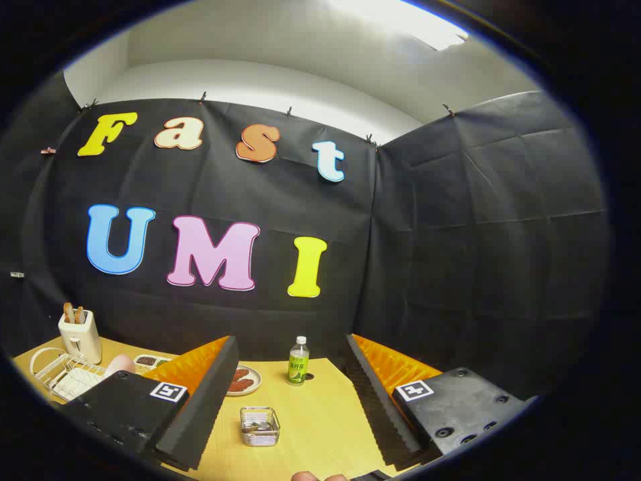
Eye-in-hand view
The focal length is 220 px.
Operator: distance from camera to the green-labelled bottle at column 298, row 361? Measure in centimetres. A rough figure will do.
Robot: About 55cm.
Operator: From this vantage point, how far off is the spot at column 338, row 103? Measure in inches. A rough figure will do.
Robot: Estimated at 51in.
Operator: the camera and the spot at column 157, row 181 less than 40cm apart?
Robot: no
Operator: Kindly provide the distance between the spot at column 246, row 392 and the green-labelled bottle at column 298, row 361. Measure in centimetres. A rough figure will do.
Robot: Looks like 20cm.
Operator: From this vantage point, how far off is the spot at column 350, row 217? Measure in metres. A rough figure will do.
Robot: Somewhere near 1.10m.
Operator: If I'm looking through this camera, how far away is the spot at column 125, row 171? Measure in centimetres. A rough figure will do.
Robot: Maybe 59cm.
